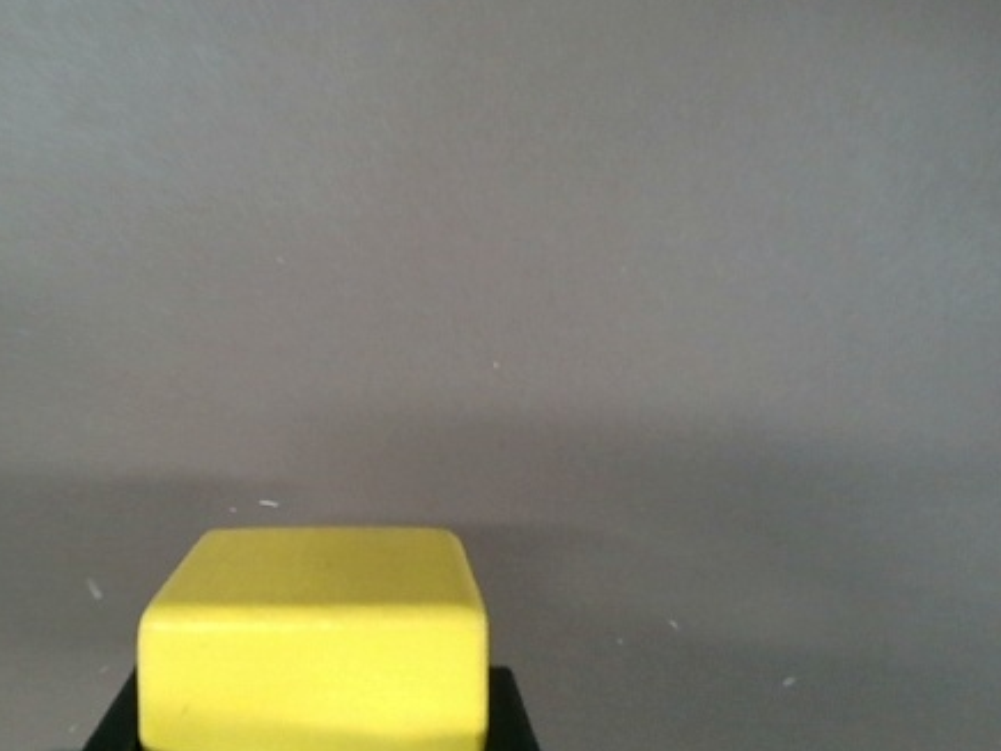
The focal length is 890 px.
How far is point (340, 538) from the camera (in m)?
0.18
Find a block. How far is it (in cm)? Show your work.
Position in the image: (315, 724)
Edge pixels: (138, 731), (485, 731)
Size in the image = 485 - 138 = 347 px
Real size: about 5.1 cm
Depth = focal length * real size / size in the image = 890 * 5.1 / 347 = 13.1 cm
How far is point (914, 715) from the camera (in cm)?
24.5
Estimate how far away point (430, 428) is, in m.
0.23
